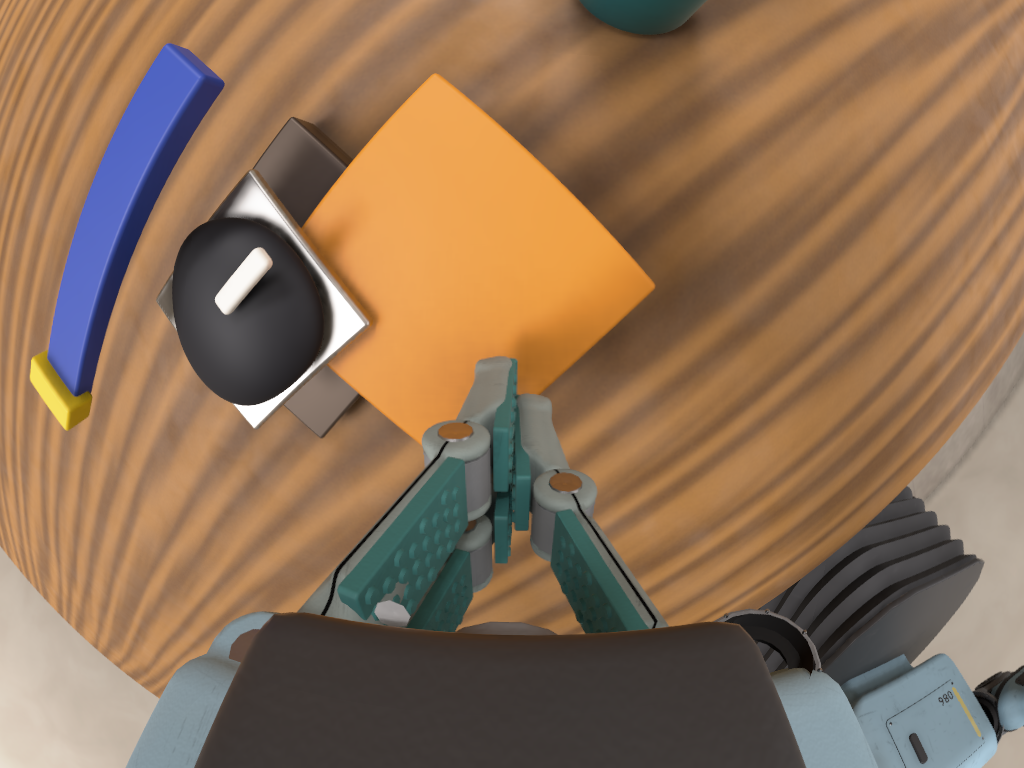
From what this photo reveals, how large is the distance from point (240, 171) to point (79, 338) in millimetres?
132

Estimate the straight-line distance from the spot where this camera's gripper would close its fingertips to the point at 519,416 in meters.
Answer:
0.009

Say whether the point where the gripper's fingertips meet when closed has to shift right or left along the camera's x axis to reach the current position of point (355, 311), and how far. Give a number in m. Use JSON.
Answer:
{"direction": "left", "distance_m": 0.056}

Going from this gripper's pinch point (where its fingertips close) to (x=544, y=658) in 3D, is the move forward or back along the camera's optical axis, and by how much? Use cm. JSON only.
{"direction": "back", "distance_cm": 11.3}

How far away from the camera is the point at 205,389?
0.231 meters

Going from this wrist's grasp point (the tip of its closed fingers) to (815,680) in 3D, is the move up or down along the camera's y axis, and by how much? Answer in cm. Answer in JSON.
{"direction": "down", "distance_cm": 1.6}

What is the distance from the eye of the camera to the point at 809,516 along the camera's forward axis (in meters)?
0.272

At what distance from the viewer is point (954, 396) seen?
0.754 feet

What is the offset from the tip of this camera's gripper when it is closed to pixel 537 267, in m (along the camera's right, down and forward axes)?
(0.008, -0.058, 0.009)

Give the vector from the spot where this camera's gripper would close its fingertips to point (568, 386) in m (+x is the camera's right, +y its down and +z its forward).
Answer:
(0.030, -0.016, 0.097)

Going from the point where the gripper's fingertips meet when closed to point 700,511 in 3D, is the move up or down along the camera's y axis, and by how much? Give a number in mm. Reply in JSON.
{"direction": "down", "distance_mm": 71}

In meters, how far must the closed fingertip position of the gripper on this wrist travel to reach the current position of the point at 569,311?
0.050

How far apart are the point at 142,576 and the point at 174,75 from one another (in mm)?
538

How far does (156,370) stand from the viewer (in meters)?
0.226

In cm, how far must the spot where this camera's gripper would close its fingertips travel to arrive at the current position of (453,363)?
4.1

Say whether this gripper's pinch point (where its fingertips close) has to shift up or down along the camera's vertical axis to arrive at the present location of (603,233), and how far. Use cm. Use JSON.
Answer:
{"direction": "up", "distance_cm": 6.9}

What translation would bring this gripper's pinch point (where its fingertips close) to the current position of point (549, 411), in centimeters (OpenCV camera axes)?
(1.1, -0.9, 0.1)

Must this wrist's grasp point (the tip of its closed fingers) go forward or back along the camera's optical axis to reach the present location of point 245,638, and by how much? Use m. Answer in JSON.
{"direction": "back", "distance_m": 0.093}

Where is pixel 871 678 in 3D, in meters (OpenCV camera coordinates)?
(0.485, 0.397, 0.319)

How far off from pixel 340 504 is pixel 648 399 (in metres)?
0.210
